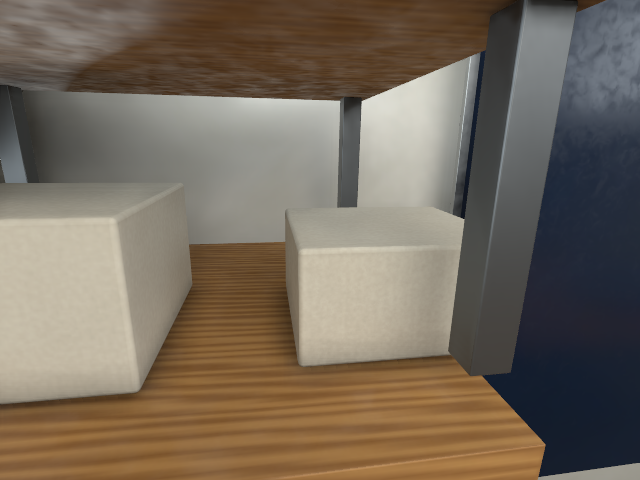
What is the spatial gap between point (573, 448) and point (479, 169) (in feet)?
4.25

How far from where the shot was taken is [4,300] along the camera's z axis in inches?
12.13

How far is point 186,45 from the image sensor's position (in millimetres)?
367

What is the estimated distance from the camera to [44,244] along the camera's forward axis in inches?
11.85

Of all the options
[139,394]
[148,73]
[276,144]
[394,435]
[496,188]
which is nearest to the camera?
[496,188]

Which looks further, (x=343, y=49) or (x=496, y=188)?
(x=343, y=49)

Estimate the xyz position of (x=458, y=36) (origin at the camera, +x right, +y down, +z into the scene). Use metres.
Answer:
(0.126, -0.185, 0.322)

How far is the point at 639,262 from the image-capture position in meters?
0.97

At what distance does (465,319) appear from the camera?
12.27 inches

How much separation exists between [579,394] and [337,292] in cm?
110.4

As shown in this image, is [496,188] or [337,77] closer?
[496,188]

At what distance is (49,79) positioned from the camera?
1.939ft

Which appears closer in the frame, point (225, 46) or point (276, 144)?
point (225, 46)

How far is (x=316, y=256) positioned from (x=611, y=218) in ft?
3.08

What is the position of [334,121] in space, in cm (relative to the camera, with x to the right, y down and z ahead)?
(3.7, -30.2, 90.0)

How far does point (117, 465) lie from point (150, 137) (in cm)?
75.0

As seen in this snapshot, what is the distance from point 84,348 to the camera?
0.33 meters

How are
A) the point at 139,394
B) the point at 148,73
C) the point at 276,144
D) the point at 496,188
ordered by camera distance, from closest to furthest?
the point at 496,188 < the point at 139,394 < the point at 148,73 < the point at 276,144

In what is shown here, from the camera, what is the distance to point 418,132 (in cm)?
94.0

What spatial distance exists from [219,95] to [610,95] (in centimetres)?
89.7

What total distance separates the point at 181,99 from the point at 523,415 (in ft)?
4.21

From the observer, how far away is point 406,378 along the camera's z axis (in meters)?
0.38

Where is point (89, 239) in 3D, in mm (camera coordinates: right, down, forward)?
(-199, 0, 305)
